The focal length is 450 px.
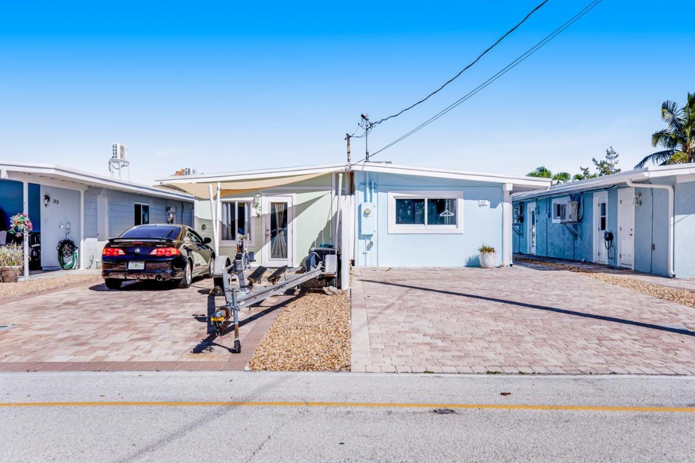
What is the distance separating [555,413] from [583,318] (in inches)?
155

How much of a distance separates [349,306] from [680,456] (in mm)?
5642

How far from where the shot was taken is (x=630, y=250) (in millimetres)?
13978

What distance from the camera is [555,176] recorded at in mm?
41627

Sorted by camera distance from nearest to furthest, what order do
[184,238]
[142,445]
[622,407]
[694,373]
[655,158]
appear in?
[142,445] < [622,407] < [694,373] < [184,238] < [655,158]

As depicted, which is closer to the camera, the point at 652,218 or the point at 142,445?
the point at 142,445

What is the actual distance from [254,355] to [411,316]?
288 cm

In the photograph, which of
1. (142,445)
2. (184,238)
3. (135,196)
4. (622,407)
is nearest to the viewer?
(142,445)

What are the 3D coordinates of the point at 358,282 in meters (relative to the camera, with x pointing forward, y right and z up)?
(10.83, 0.27, -1.23)

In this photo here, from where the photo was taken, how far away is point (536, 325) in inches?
266

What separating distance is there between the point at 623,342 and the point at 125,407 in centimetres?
593

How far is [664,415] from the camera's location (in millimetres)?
3760

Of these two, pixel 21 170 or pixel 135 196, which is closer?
pixel 21 170

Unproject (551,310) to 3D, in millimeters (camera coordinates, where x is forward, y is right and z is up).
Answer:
(7768, 3520, -1365)

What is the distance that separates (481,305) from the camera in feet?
26.8

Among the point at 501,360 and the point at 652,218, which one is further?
the point at 652,218

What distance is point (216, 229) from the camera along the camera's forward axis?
36.1 ft

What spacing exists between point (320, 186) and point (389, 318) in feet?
23.6

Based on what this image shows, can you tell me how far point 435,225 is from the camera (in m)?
14.2

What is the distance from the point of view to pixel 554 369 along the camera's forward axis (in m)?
4.95

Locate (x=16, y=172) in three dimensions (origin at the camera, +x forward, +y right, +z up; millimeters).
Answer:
(11335, -8262, 1460)

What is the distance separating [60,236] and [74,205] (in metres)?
1.05

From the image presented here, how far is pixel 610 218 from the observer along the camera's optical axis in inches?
586
